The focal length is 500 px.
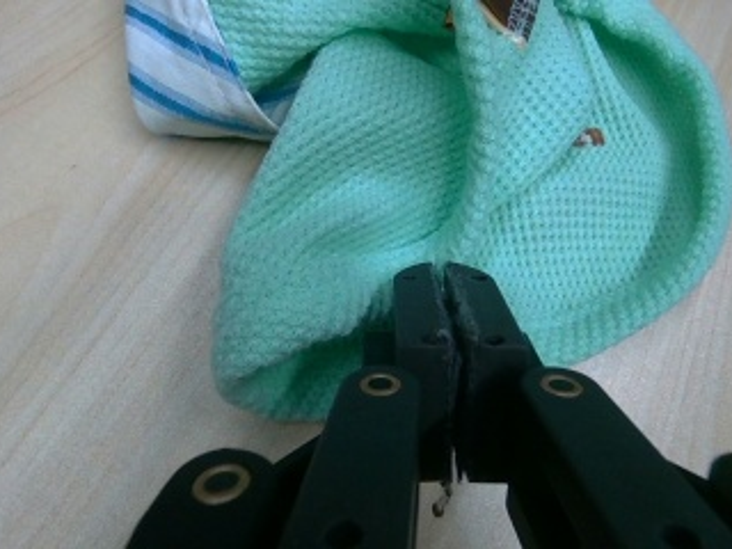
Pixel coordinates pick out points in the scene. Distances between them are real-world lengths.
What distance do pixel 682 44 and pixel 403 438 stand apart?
0.127 meters

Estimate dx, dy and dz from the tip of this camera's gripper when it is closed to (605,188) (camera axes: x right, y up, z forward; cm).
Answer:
(4.0, 2.8, 0.0)

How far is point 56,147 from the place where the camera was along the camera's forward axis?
0.411ft

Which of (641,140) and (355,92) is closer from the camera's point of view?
(355,92)

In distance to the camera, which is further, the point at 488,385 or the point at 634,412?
the point at 634,412

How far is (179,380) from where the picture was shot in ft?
0.358

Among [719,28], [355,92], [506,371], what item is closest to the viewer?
[506,371]

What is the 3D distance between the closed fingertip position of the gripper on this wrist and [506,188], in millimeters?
30

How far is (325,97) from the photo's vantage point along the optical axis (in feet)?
0.315

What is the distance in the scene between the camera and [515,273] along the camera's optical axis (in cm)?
10.4

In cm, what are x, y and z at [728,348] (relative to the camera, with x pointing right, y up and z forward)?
(9.2, -1.9, 11.9)

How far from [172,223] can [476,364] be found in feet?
0.272

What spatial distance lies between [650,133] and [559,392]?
0.090 metres

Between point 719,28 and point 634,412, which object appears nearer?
point 634,412

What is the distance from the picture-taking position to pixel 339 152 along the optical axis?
0.318 feet

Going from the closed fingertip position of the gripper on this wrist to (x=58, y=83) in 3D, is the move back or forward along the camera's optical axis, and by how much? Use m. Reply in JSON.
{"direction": "forward", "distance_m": 0.019}

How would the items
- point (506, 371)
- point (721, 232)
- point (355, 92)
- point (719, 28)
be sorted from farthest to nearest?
point (719, 28)
point (721, 232)
point (355, 92)
point (506, 371)

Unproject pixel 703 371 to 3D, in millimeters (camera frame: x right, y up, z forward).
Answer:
(83, -24, 117)

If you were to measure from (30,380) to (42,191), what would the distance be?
4.5cm

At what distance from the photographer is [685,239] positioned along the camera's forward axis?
0.396 feet

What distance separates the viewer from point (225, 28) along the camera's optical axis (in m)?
0.114

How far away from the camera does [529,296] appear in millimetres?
102

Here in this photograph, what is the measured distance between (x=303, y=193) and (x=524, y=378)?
53 mm

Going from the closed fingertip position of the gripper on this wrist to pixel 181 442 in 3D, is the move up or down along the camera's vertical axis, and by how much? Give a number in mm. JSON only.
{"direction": "down", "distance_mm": 27}

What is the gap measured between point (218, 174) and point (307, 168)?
0.040 m

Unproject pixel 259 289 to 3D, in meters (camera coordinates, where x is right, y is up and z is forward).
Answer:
(-0.017, -0.002, 0.083)

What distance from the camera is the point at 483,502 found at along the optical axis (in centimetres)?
10.1
